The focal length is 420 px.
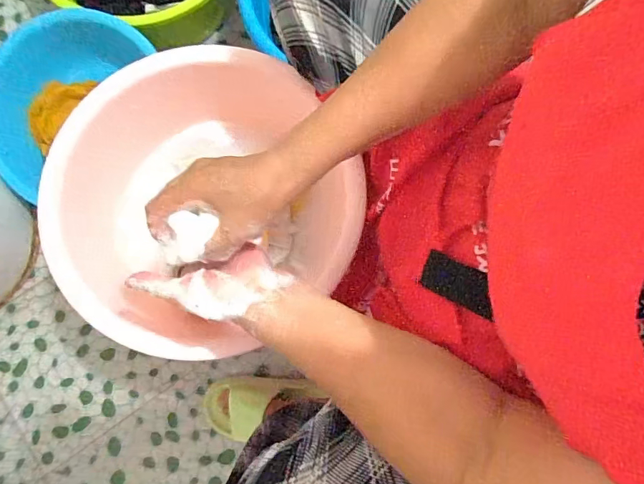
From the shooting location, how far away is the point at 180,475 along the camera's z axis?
72.8cm

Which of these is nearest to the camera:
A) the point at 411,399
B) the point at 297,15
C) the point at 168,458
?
the point at 411,399

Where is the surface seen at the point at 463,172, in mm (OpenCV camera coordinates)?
(125, -62, 372)

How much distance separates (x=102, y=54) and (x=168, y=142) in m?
0.289

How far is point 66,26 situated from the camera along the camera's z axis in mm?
719

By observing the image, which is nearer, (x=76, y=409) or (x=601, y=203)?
(x=601, y=203)

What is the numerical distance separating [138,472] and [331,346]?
1.997ft

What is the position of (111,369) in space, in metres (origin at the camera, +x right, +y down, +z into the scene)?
(-0.381, 0.230, 0.763)

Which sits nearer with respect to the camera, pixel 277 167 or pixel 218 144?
pixel 277 167

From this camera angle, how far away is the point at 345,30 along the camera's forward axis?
409mm

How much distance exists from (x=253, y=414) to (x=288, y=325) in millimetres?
405

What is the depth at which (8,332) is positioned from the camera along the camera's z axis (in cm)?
77.1

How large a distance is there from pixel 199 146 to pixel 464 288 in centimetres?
46.1

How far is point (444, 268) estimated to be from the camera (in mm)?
354

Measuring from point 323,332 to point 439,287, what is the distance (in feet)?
0.350

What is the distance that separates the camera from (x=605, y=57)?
7.60 inches

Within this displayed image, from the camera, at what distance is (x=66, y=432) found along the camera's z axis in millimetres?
737

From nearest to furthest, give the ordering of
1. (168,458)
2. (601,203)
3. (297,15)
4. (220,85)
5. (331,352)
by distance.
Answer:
(601,203), (331,352), (297,15), (220,85), (168,458)

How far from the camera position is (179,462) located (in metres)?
0.732

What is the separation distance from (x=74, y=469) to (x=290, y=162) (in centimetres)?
72.3

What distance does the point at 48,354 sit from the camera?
2.502 ft

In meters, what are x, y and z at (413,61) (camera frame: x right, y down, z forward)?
(0.066, -0.130, 0.303)

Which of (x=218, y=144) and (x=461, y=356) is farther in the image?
(x=218, y=144)
